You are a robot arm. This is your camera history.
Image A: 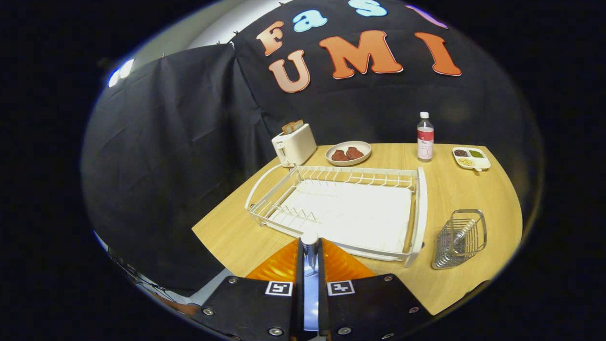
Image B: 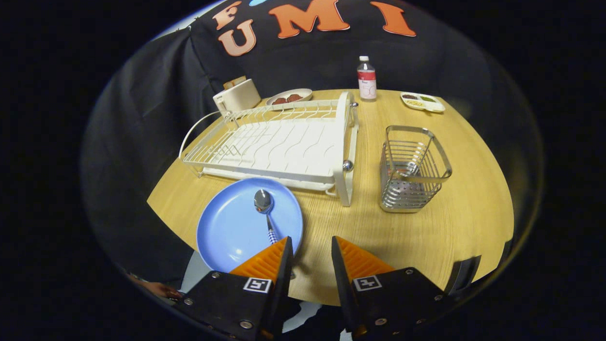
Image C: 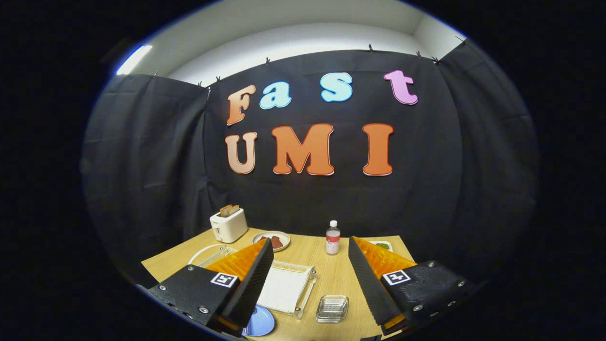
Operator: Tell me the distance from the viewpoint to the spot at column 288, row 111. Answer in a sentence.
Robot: In camera coordinates, the spot at column 288, row 111 has a depth of 85.4 cm.
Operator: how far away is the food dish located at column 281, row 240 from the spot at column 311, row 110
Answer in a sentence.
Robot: Measured in 3D, the distance from the spot at column 311, row 110 to the food dish located at column 281, row 240 is 79.4 cm.
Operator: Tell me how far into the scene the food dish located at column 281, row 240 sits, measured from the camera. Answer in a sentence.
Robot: From the look of it, the food dish located at column 281, row 240 is 71.7 cm from the camera.
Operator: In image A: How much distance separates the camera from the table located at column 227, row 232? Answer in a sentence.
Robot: Seen from the camera, the table located at column 227, row 232 lies at a depth of 43.3 cm.
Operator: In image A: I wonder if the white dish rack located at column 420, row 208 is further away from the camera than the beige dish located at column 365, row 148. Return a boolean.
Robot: False
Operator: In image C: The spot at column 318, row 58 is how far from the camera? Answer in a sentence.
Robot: The camera's distance to the spot at column 318, row 58 comes out to 77.3 cm.
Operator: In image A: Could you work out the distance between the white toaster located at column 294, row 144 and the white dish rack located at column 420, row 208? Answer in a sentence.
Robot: The distance of the white toaster located at column 294, row 144 from the white dish rack located at column 420, row 208 is about 54.0 cm.
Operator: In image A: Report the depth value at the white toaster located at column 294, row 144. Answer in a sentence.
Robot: The camera sees the white toaster located at column 294, row 144 at a depth of 64.1 cm.
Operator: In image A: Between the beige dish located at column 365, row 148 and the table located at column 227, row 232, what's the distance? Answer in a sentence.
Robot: The table located at column 227, row 232 lies at a distance from the beige dish located at column 365, row 148 of about 64.1 cm.
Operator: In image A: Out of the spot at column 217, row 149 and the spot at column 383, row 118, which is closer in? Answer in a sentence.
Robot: Of the spot at column 217, row 149 and the spot at column 383, row 118, the lower depth value goes to the spot at column 383, row 118.
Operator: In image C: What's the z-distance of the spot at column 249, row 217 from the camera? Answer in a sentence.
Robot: The range from the camera to the spot at column 249, row 217 is 100.1 cm.
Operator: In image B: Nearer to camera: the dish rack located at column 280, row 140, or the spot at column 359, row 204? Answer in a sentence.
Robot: Of the dish rack located at column 280, row 140 and the spot at column 359, row 204, the camera is closer to the spot at column 359, row 204.
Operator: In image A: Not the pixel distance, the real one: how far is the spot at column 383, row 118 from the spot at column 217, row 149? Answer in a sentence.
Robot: As the crow flies, the spot at column 383, row 118 to the spot at column 217, row 149 is 94.6 cm.
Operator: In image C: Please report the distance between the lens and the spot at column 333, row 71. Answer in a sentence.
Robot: The distance from the camera to the spot at column 333, row 71 is 75.6 cm.
